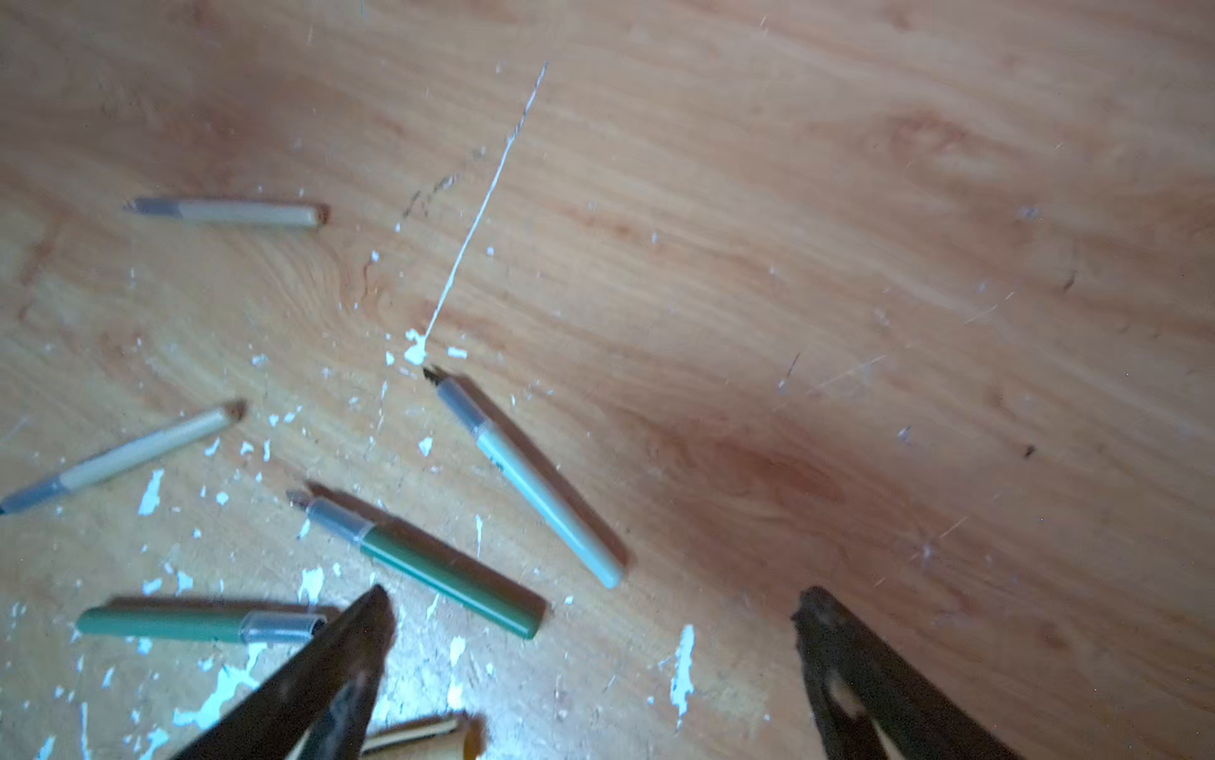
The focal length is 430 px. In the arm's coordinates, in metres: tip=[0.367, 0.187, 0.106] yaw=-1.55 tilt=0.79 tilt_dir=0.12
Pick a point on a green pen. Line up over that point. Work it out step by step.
Green pen: at (331, 515)
Spot straight below the gripper: (611, 569)
Error right in the picture ≈ -0.121 m
Error up in the picture ≈ 0.021 m
Picture right, in the arm's axes = (cos(yaw), sin(yaw)) = (cos(-1.55), sin(-1.55)) = (0.021, -1.000)
Picture up, in the arm's axes = (-sin(yaw), cos(yaw)) = (1.000, 0.021)
Move = error right * picture right + error up * picture up = -0.121 * (0.021, -1.000) + 0.021 * (1.000, 0.021) = (0.018, 0.121) m
New position = tip + move = (0.367, 0.187) + (0.018, 0.121) = (0.385, 0.308) m
Distance to move = sqrt(0.018^2 + 0.121^2) = 0.122 m
Lined up already (within 0.02 m)? 0.122 >= 0.02, so no
